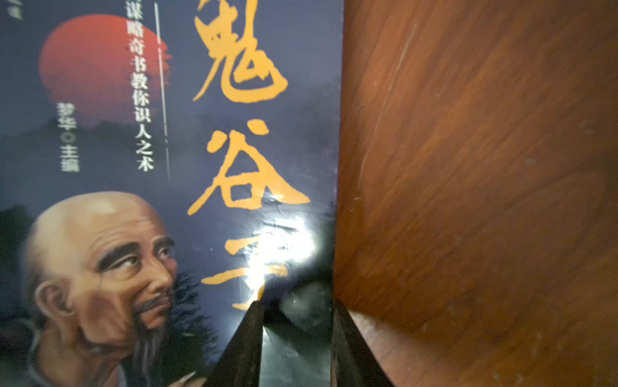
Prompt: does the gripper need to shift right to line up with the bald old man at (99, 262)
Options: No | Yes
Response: No

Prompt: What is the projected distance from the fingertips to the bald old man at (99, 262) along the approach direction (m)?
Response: 0.010 m

